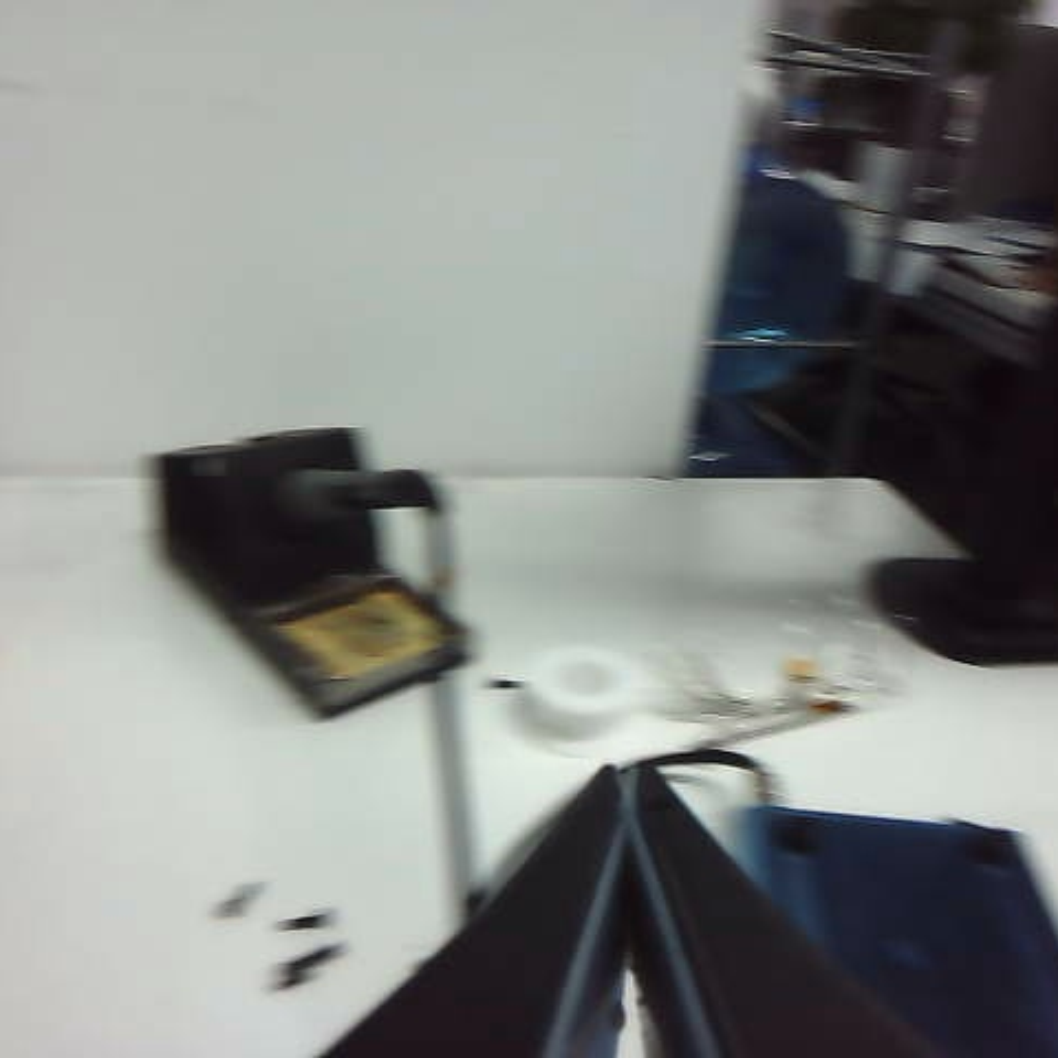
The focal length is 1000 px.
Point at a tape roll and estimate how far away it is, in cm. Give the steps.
Location: (583, 688)
Edge pixels: (523, 692), (638, 692)
Size in the image = 638 - 523 = 115 px
True size ≈ 4.7 cm
Distance = focal length * true size / size in the image = 1000 * 4.7 / 115 = 40.9 cm
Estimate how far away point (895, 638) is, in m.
0.50
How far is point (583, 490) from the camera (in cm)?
62.9
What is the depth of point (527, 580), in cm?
51.3
